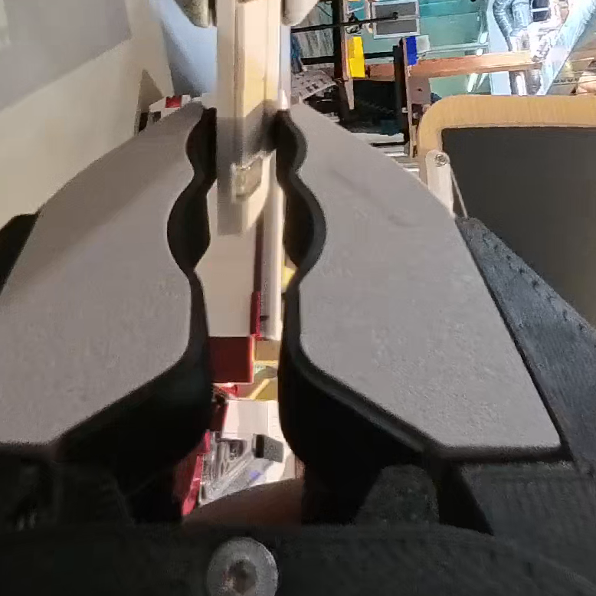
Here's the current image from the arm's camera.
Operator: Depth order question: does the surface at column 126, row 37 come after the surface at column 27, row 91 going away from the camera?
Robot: Yes.
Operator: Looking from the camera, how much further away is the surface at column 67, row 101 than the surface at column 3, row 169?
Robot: Approx. 0.032 m.
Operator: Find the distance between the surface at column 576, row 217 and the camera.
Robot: Approx. 0.619 m.
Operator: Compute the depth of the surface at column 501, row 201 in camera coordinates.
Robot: Approx. 0.609 m.
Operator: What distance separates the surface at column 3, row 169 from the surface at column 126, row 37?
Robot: Approx. 0.113 m.
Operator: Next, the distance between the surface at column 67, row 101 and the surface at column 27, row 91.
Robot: Approx. 0.025 m.
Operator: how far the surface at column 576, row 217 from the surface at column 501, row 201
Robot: Approx. 0.075 m.
